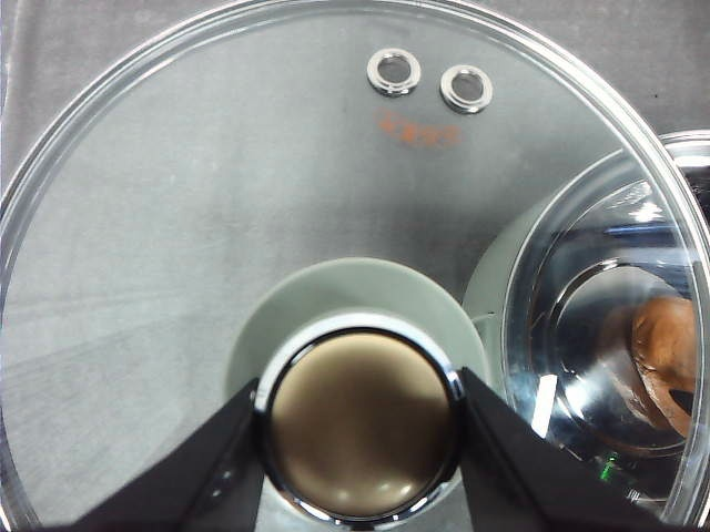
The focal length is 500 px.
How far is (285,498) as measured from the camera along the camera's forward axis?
0.104 metres

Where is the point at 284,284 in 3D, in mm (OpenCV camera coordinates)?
(-21, 5, 127)

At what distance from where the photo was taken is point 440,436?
10.5 centimetres

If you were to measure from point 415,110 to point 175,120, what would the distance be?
209mm

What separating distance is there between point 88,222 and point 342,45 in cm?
26.7

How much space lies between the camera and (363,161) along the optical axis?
430 mm

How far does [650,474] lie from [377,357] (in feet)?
1.067

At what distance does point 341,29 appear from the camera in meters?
0.455

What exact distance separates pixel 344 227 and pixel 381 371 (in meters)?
0.320

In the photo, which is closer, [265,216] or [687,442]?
[687,442]

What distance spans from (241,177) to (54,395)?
226 mm

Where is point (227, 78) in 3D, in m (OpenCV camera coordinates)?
(-0.125, -0.166, 0.449)

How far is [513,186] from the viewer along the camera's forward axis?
0.423 m

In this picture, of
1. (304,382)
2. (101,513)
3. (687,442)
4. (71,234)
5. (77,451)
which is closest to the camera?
(101,513)

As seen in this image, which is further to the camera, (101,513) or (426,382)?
(426,382)

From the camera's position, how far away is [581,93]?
0.527ft

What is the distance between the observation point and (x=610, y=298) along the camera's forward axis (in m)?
0.367

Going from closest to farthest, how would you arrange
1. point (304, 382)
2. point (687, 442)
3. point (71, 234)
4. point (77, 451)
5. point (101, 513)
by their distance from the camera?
point (101, 513) → point (304, 382) → point (687, 442) → point (77, 451) → point (71, 234)

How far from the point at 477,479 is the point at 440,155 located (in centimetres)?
35.5

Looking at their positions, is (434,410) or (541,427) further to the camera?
(541,427)

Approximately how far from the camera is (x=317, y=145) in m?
0.434

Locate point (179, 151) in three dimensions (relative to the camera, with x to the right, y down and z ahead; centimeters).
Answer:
(-16.4, -9.8, 43.6)

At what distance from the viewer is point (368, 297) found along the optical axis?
122 millimetres
